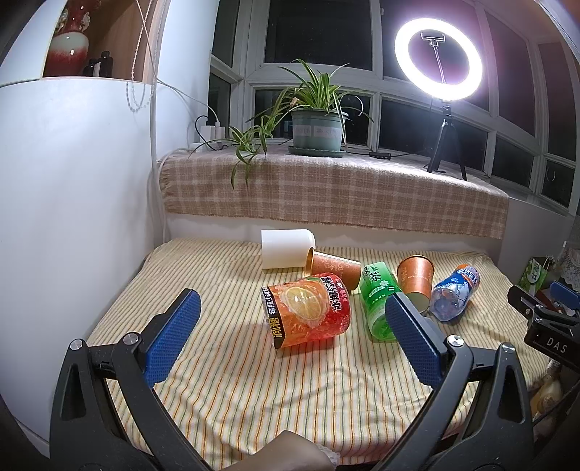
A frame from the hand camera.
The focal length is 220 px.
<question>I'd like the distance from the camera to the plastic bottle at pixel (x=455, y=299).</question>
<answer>255mm</answer>
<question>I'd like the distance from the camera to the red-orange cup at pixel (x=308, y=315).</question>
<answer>229mm</answer>
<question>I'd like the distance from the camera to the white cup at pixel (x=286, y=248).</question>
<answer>389mm</answer>
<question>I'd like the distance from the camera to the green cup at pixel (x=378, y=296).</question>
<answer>271mm</answer>
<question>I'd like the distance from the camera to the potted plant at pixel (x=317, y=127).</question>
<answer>489mm</answer>
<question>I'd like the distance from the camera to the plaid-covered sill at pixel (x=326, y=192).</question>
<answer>451mm</answer>
